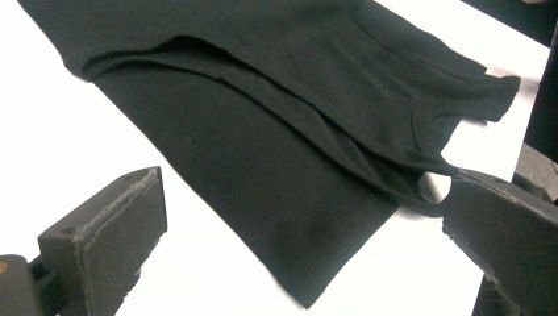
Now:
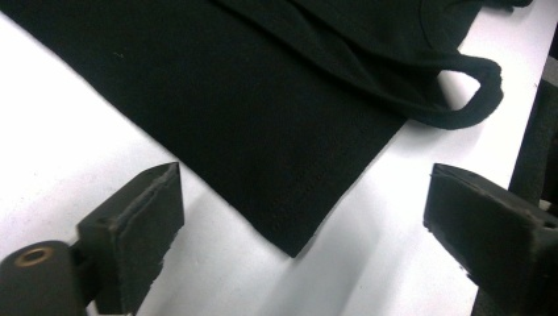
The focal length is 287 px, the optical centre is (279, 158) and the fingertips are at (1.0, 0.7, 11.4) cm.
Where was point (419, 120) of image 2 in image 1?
[409, 208]
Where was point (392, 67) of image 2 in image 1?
[389, 165]
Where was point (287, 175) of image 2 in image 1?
[305, 242]
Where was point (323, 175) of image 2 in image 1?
[332, 244]
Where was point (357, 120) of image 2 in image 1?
[360, 203]
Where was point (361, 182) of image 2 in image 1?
[363, 253]
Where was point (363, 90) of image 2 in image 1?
[366, 180]
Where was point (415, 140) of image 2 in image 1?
[405, 223]
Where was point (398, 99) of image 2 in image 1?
[393, 190]
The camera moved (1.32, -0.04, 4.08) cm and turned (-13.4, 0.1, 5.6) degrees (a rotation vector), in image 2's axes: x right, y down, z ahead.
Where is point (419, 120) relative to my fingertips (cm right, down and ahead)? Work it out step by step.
Match in image 1: (409, 208)
Lens distortion: small
Without the rotation = (409, 208) rotated by (13.4, -0.1, -5.6) degrees = (408, 128)
Shift in x = 408 - 419 = -11 px
Pixels from centre = 408 - 279 = 129 px
Depth = (focal length * move right - pixels from centre * move ahead) / shift = (287 * 1.32 - 129 * 4.08) / (-11) = (378.84 - 526.32) / (-11) = -147.48 / (-11) = 13.4 cm
Right of the camera = (x - centre x) * depth / focal length = (419 - 279) * 13.4 / 287 = 6.5 cm
Down from the camera = (y - centre y) * depth / focal length = (120 - 158) * 13.4 / 287 = -1.8 cm
Offset = (right, down, depth) - fingertips = (6.5, -1.8, 13.4) - (1.0, 0.7, 11.4) = (5.5, -2.5, 2.0) cm
Between the fingers? no
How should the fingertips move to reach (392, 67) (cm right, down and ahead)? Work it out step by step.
Match in image 1: (389, 165)
Lens distortion: small
Without the rotation = (389, 165) rotated by (13.4, -0.1, -5.6) degrees = (388, 86)
Shift in y = 86 - 67 = 19 px
Pixels from centre = 86 - 158 = -72 px
Depth = (focal length * move down - pixels from centre * move ahead) / shift = (287 * (-0.04) - (-72) * 4.08) / 19 = (-11.48 - (-293.76)) / 19 = 282.28 / 19 = 14.9 cm
Right of the camera = (x - centre x) * depth / focal length = (392 - 279) * 14.9 / 287 = 5.9 cm
Down from the camera = (y - centre y) * depth / focal length = (67 - 158) * 14.9 / 287 = -4.7 cm
Offset = (right, down, depth) - fingertips = (5.9, -4.7, 14.9) - (1.0, 0.7, 11.4) = (4.9, -5.4, 3.5) cm
Between the fingers? no
